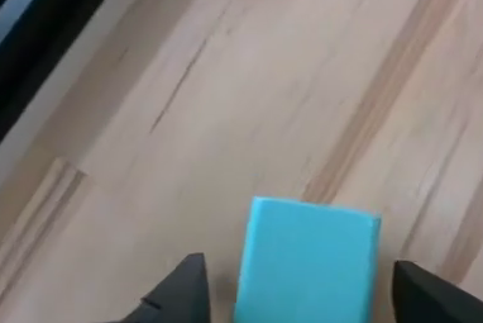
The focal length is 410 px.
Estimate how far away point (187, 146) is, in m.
0.120
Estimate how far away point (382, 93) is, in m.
0.121
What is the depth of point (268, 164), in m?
0.119
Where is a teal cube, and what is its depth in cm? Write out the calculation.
Pixel: (306, 276)
Opposite edges: (241, 263), (374, 283)
Size in pixels = sqrt((374 - 241)^2 + (283 - 263)^2) = 134 px
True size ≈ 2.9 cm
Distance = focal length * true size / size in pixels = 410 * 2.9 / 134 = 8.9 cm
